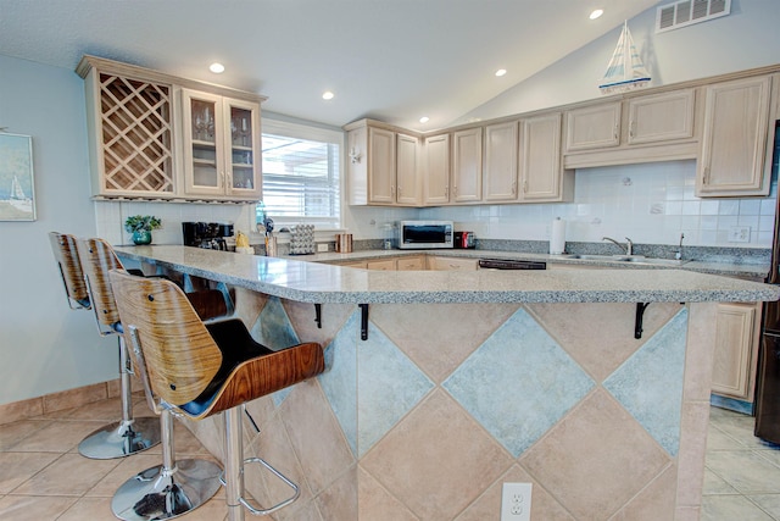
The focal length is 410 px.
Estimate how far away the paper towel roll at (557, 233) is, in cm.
388.3
